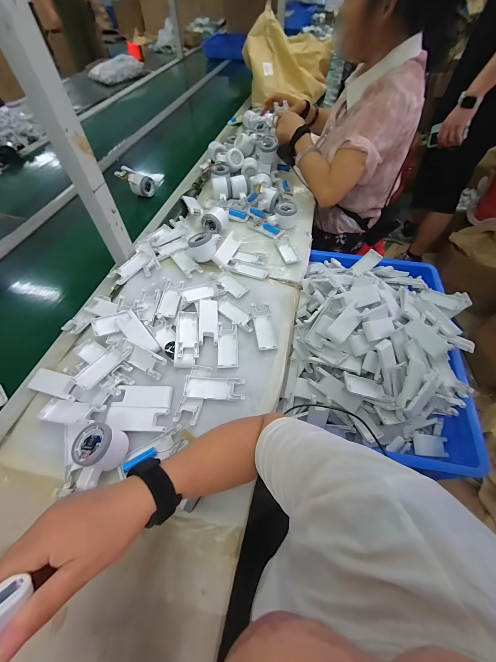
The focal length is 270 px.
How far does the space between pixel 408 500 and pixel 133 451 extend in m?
0.380

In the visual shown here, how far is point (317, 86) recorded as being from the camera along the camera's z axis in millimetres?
1140

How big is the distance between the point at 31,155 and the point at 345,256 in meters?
1.230

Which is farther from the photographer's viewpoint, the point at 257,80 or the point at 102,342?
the point at 257,80

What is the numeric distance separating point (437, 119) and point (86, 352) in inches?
56.20

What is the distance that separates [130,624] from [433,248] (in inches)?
68.93

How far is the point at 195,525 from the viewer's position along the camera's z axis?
1.215 ft

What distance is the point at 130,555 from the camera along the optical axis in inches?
13.99

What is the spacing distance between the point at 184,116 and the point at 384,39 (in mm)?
1494

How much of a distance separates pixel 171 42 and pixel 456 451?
2473 millimetres

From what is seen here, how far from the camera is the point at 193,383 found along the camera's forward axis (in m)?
0.475

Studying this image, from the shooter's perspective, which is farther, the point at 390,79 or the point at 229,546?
the point at 390,79

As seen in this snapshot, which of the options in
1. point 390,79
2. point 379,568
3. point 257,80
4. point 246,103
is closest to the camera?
point 379,568

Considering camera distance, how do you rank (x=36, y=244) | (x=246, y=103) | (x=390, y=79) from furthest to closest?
(x=246, y=103) > (x=36, y=244) > (x=390, y=79)

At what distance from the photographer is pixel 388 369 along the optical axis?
49.8 centimetres

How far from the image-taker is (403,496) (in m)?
0.182

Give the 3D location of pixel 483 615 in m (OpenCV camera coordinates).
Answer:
(0.116, 0.140, 0.131)

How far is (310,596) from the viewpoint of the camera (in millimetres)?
203

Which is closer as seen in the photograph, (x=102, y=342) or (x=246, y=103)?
(x=102, y=342)

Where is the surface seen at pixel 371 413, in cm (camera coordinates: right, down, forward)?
(23.3, 15.6, 50.6)

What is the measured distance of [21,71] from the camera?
366mm

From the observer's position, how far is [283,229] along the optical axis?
2.349 ft

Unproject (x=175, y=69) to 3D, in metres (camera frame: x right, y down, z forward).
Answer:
(-0.434, -1.571, 1.605)
